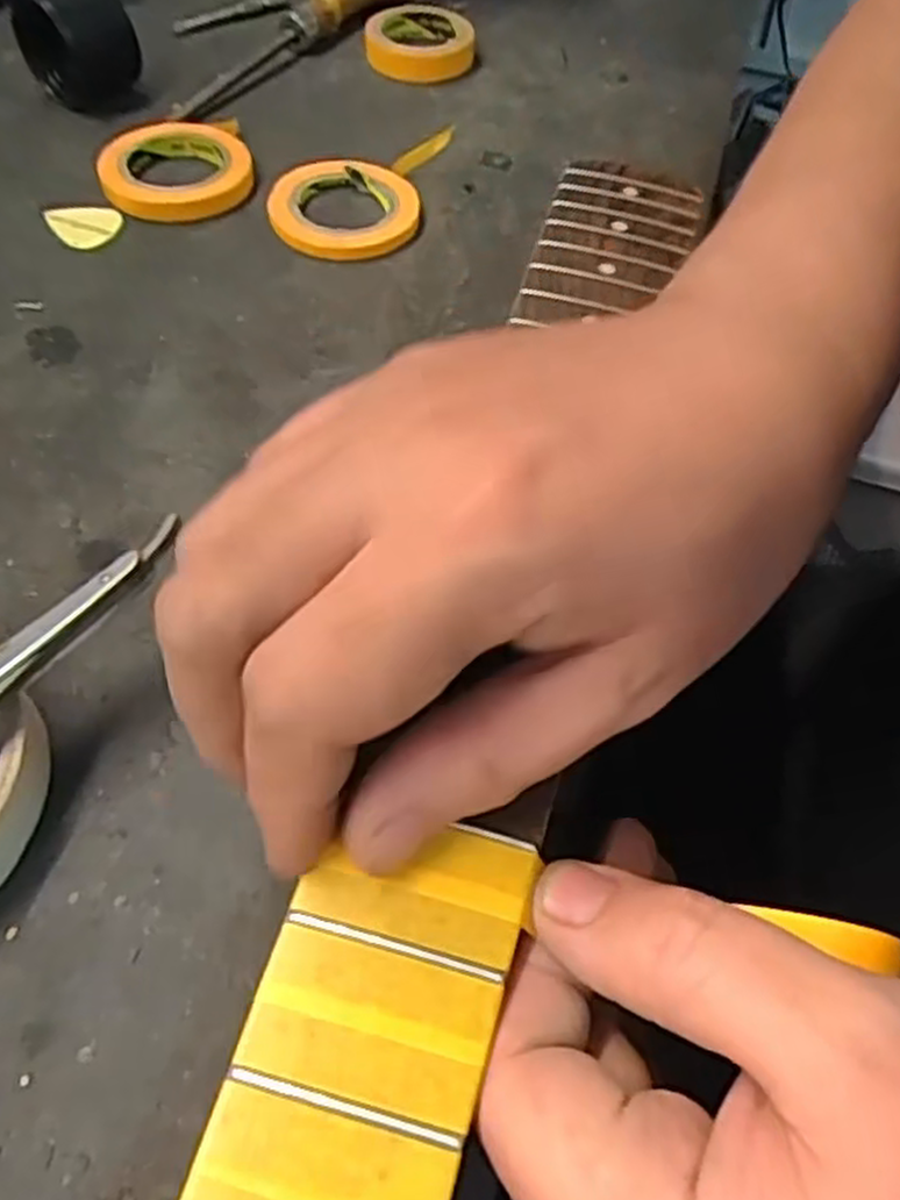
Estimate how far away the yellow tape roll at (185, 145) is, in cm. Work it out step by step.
Edges: (95, 172), (254, 172)
Physical size: about 6.5 cm
Size in the image = 254 - 95 = 159 px
Focal length: about 880 px
Distance from the camera = focal length * physical size / size in the image = 880 * 6.5 / 159 = 36.0 cm
